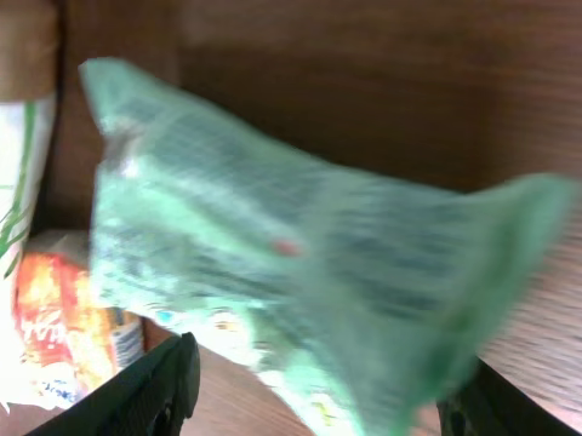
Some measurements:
(1) Does the surface at x=446, y=57 sit beyond the 60 mm mark from the camera? Answer in JSON.
Solution: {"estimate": true}
(2) Does the surface at x=381, y=189 sit beyond the 200 mm mark from the camera? Answer in JSON.
Solution: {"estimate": false}
(3) Does the surface at x=171, y=27 sit beyond the 300 mm mark from the camera? Answer in JSON.
Solution: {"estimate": false}
(4) Does the surface at x=272, y=101 sit beyond the 51 mm mark from the camera? Answer in JSON.
Solution: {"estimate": true}
